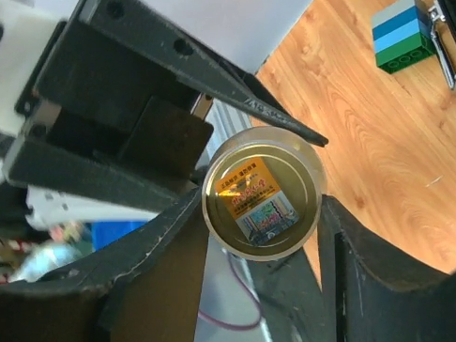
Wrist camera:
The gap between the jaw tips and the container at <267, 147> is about 2.6 cm.
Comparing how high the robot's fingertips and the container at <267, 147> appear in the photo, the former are lower.
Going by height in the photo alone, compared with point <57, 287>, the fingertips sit higher.
